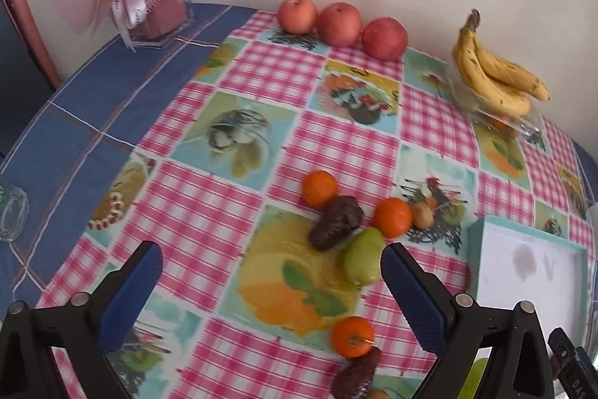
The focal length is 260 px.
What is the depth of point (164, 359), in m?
0.169
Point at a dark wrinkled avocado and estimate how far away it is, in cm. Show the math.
Location: (342, 215)
Edges: (312, 245), (357, 201)
Size in the image = √((357 - 312)² + (245 - 201)²) = 63 px
Actual size ≈ 5.5 cm
Distance = focal length · actual size / size in the image = 260 · 5.5 / 63 = 22.7 cm
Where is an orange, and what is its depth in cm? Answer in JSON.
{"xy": [392, 215], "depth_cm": 21.5}
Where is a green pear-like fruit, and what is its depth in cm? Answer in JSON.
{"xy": [363, 252], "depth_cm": 19.6}
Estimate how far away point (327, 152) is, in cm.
28.6
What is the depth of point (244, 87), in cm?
34.0
